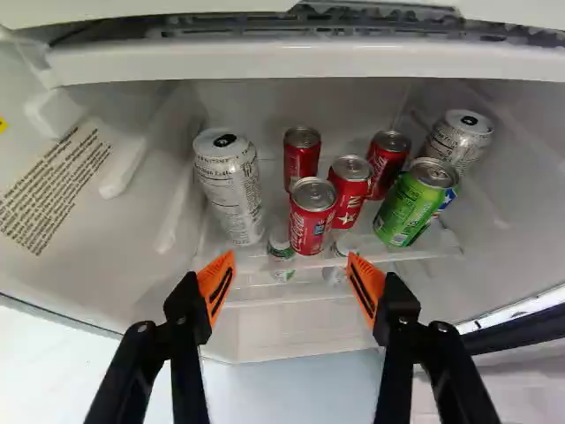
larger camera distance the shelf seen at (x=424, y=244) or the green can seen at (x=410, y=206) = The shelf.
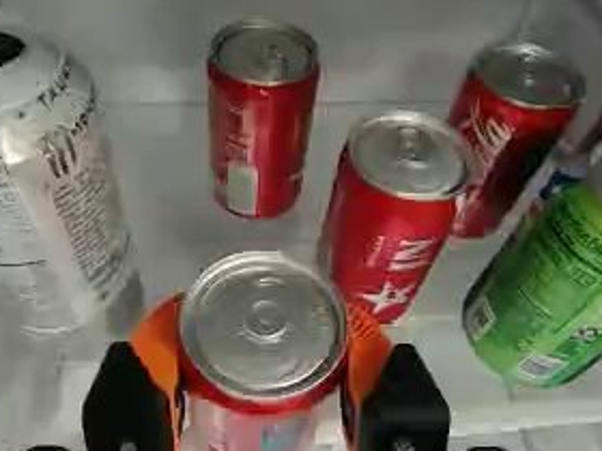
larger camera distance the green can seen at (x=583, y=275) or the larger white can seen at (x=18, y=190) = The green can.
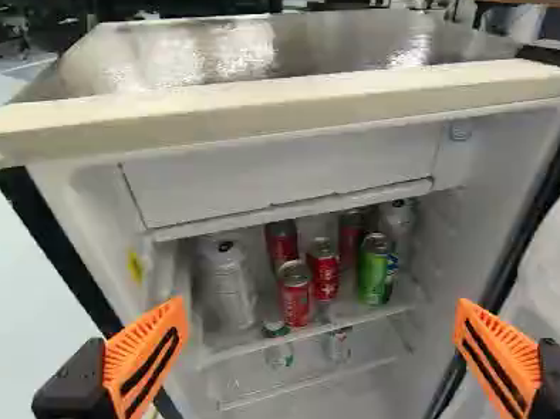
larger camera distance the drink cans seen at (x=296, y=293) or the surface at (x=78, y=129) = The drink cans seen at (x=296, y=293).
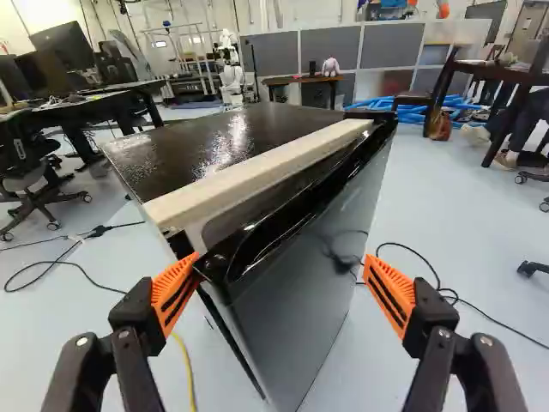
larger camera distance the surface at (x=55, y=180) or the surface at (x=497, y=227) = The surface at (x=55, y=180).
